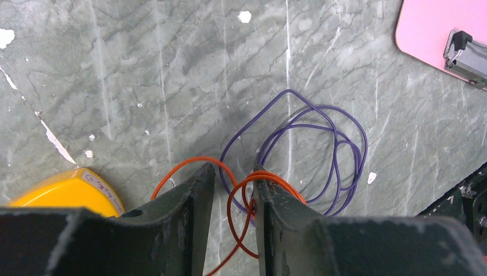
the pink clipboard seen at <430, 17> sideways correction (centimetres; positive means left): -15
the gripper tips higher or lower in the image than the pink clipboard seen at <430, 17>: lower
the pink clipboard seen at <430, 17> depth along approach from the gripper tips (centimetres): 11
